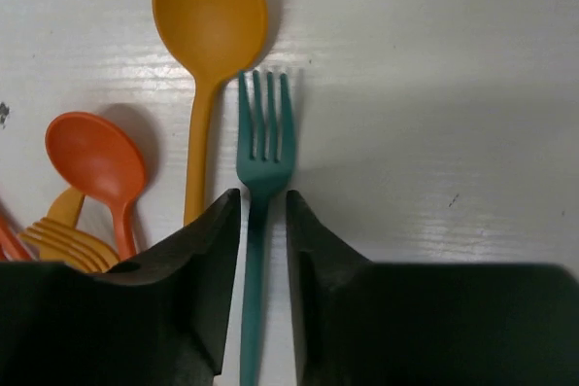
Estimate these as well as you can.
Input: Turn the picture a quarter turn clockwise: would the teal fork @ (264, 172) be above or below the red-orange spoon @ (91, 153)?
(A) below
(B) above
Output: (A) below
Input: Which way should a virtual pan shift the view, right or left, so that the red-orange spoon @ (91, 153) drifts toward the centre?
(A) left
(B) right
Output: (A) left
Input: Cropping away the lower part of the picture bit by bit, which of the yellow-orange spoon @ (208, 2) or the red-orange spoon @ (91, 153) is the last to remain?
(A) the red-orange spoon
(B) the yellow-orange spoon
Output: (B) the yellow-orange spoon
